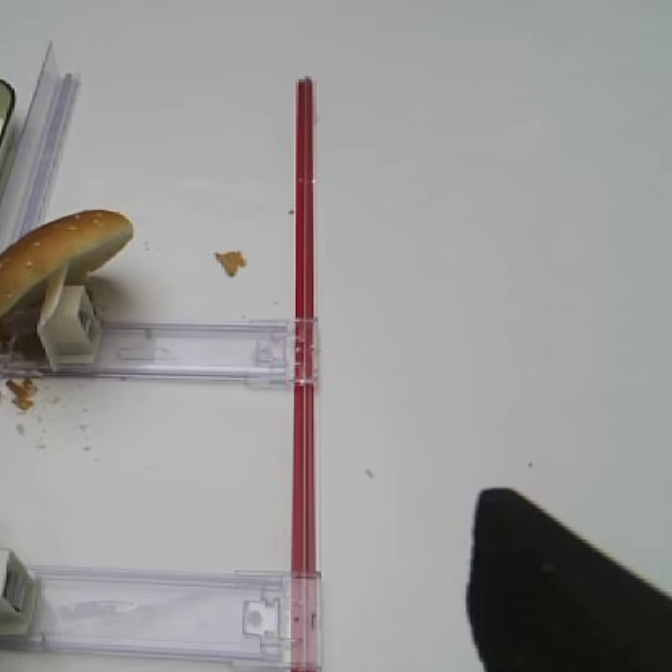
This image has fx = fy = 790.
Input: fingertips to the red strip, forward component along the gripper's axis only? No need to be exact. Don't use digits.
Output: one hundred eighty-three millimetres
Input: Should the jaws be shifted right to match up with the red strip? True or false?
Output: true
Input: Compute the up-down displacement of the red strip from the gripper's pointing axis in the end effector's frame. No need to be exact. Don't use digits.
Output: one hundred forty-five millimetres down
